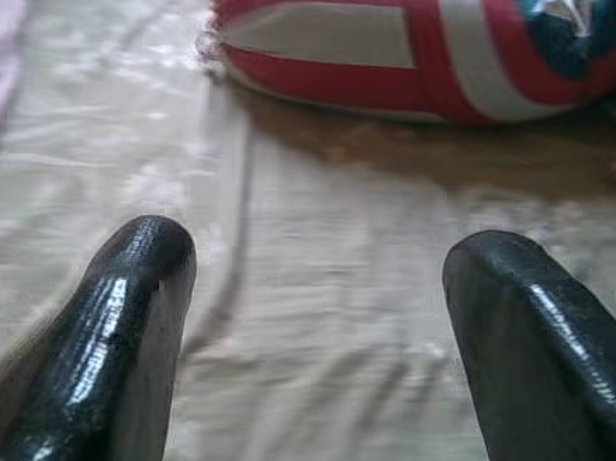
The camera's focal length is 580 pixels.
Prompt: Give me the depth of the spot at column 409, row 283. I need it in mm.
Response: I'd estimate 603mm.

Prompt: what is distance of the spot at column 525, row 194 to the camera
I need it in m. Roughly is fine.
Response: Somewhere near 0.78m.

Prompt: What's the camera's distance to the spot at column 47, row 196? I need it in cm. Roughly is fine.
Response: 60cm, roughly.

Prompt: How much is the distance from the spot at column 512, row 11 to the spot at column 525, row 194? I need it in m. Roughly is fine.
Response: About 0.24m apart.

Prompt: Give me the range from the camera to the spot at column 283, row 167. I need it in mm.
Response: Somewhere near 719mm.

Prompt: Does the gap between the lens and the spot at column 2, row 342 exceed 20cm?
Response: yes

